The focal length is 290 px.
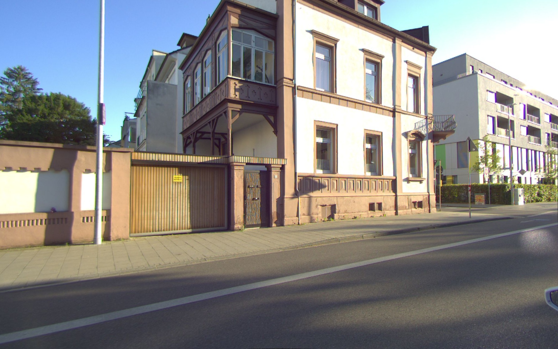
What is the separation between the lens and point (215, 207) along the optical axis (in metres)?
10.3

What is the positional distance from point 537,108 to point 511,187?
2633 cm

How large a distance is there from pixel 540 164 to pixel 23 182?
166 ft

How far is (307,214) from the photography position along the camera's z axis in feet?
39.0

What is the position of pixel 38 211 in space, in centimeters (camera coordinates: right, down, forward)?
(-622, 86, 733)

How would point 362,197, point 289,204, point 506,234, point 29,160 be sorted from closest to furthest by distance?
point 29,160 < point 506,234 < point 289,204 < point 362,197

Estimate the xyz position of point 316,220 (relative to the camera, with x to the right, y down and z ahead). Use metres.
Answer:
(1.51, 1.79, 12.12)

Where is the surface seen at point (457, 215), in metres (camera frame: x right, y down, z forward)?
(8.69, 1.82, 14.12)

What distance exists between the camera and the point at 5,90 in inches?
2313

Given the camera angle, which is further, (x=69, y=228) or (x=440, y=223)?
(x=440, y=223)

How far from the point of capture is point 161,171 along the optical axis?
9.32 meters

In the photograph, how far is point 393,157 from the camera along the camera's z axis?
15.3 metres

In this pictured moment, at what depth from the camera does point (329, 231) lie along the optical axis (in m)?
9.45

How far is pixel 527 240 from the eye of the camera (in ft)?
25.4

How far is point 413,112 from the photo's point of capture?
16354mm

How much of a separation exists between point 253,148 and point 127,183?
245 inches

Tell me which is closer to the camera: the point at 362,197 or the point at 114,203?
the point at 114,203

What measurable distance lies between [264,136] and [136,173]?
5.56 metres

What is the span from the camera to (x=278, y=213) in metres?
11.2

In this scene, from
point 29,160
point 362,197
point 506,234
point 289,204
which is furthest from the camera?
point 362,197

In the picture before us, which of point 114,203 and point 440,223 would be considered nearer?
point 114,203

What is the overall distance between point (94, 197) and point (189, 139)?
24.7 ft

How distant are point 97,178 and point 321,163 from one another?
338 inches
